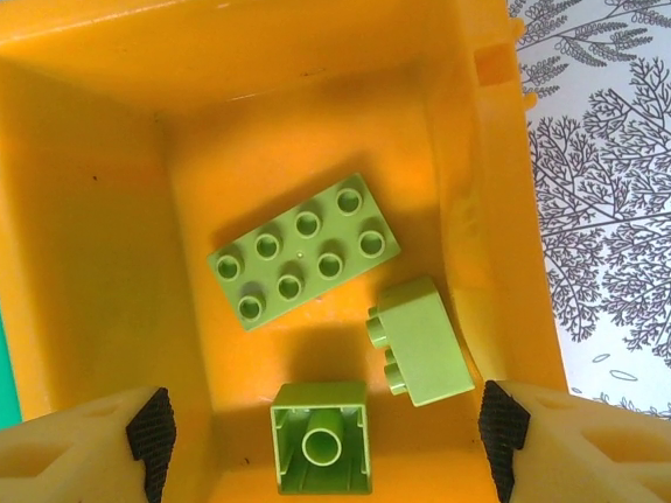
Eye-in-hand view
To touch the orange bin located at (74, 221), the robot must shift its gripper 0.065 metres left, 0.025 metres up and 0.038 metres forward.
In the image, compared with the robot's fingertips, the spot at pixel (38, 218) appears higher.
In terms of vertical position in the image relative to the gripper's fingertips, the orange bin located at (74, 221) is further up.
